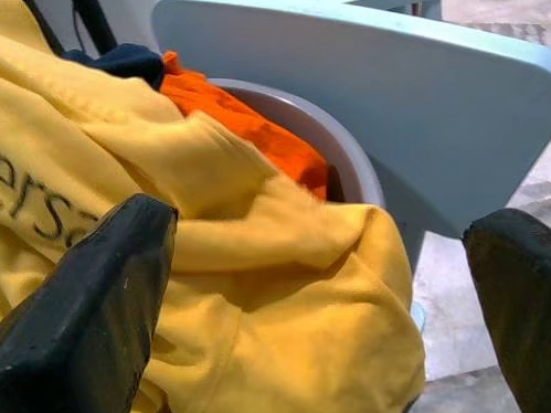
- which one is more distant the spot at 156,399 or the grey basin located at 343,161
- The grey basin located at 343,161, I'd say.
- If I'm looking through this camera, how far away is the spot at 317,329?
- It's roughly 9.3 inches from the lens.
- How far into the scene is the spot at 210,299, counting from the camera?
- Around 9.1 inches.
- Based on this photo, what's the distance between the grey basin located at 343,161 and the spot at 210,299?
- The distance is about 6.5 inches.
- How far is the spot at 35,236 from me, looking through this camera?
- Roughly 7.8 inches from the viewpoint.
